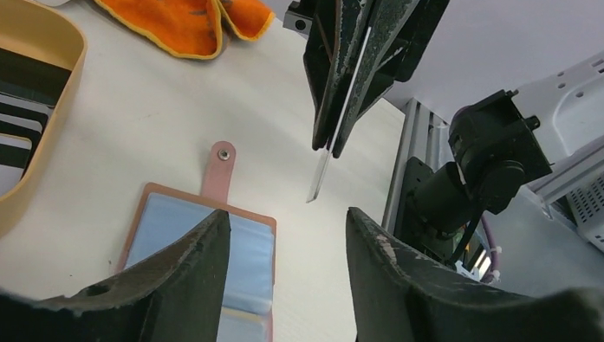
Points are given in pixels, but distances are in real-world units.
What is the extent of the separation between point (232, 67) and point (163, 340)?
394 millimetres

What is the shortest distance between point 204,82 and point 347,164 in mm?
179

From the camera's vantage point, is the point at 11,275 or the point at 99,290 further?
the point at 11,275

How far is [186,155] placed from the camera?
12.09 inches

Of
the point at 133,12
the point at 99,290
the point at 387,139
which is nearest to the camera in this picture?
the point at 99,290

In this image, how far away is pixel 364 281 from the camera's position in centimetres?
10.6

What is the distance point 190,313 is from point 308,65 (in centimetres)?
14.4

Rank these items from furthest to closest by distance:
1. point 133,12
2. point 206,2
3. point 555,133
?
point 206,2
point 133,12
point 555,133

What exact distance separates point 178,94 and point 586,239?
0.711m

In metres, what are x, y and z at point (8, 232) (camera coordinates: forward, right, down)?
(0.200, -0.162, 0.034)

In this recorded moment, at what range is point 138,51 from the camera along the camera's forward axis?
358 mm

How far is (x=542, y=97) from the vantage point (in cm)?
32.5

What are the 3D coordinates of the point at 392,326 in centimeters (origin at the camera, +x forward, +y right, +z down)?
(8.0, 1.9, 3.3)

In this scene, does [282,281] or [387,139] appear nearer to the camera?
[282,281]

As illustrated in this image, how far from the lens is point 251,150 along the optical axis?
1.163 feet

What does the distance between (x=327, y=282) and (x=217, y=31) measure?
275 millimetres

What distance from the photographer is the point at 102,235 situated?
9.01 inches

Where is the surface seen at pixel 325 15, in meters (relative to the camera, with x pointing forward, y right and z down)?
(0.183, 0.011, -0.077)

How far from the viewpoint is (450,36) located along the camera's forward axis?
0.610 meters

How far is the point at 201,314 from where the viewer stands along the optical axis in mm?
96

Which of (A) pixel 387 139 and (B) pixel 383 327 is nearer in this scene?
(B) pixel 383 327

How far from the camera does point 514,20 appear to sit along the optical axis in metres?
0.569
